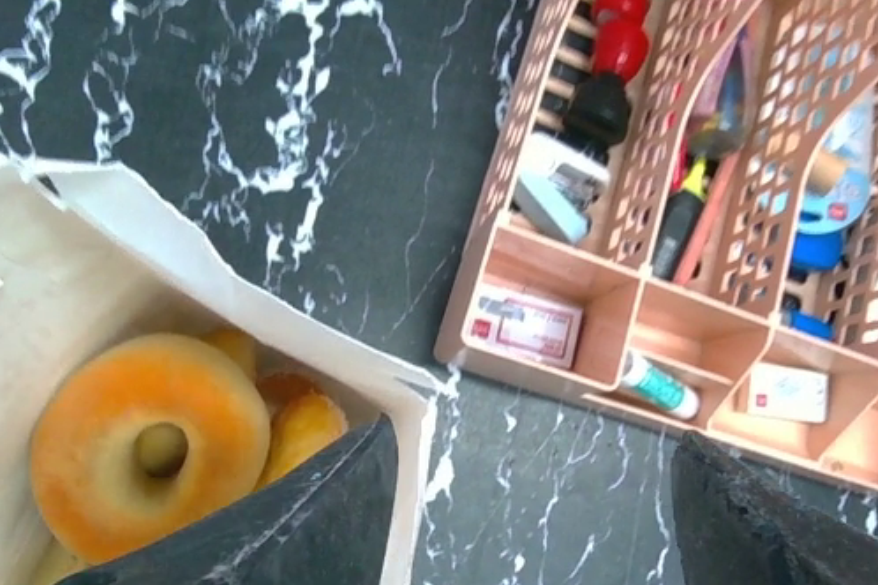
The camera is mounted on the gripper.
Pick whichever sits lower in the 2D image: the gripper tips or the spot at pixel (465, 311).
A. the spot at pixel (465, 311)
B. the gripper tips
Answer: B
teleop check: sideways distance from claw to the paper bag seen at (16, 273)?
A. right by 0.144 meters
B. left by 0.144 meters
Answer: B
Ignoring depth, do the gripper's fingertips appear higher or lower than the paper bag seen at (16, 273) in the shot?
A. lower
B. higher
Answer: A
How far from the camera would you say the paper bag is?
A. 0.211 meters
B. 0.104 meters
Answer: A
